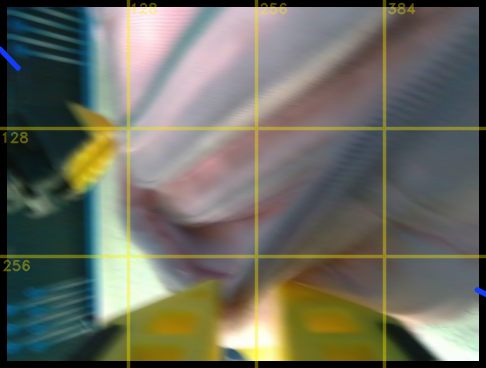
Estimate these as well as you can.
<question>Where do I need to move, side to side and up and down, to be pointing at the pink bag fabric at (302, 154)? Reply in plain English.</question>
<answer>To line the gripper up with the pink bag fabric at (302, 154), it should move 24 millimetres to the right and 29 millimetres up.</answer>
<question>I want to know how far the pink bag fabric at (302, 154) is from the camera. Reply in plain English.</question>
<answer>The camera sees the pink bag fabric at (302, 154) at a depth of 126 millimetres.</answer>
